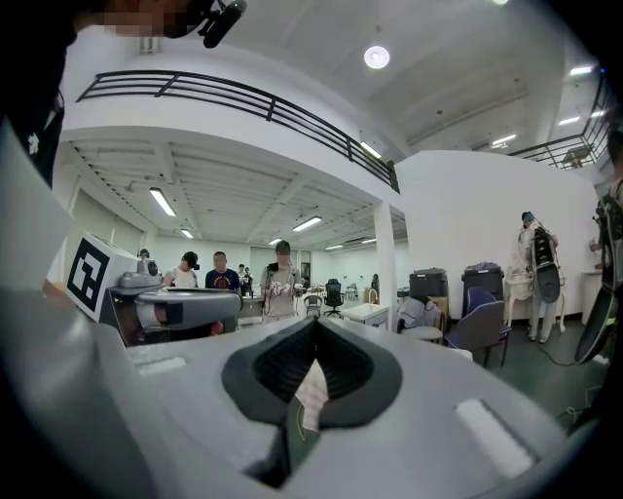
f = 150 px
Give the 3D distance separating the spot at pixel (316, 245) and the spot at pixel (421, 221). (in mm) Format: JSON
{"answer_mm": 3922}
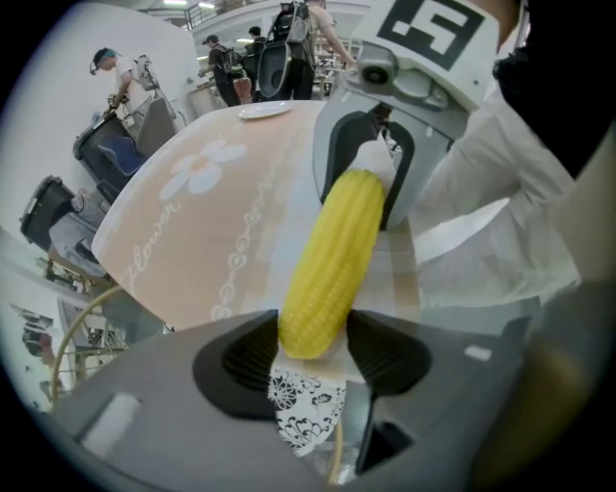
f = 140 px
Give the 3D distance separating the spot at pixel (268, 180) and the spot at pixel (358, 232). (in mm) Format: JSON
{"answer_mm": 134}
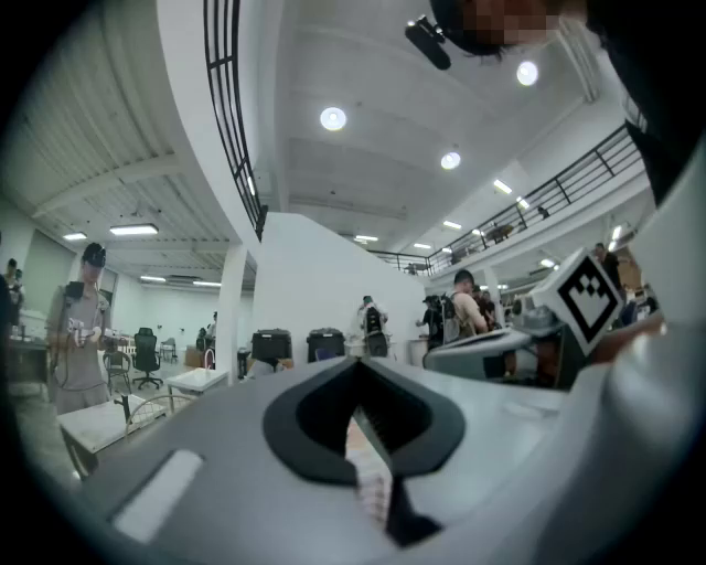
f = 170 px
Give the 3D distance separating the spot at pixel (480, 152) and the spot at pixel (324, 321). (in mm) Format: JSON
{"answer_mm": 6857}
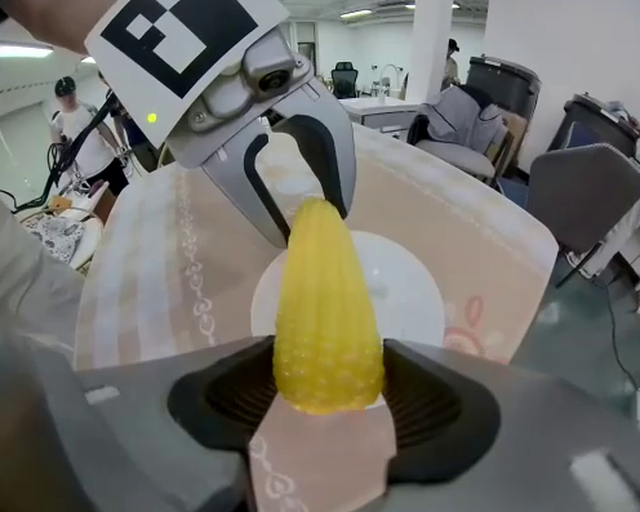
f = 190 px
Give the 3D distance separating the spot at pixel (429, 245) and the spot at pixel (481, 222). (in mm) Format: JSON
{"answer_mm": 102}
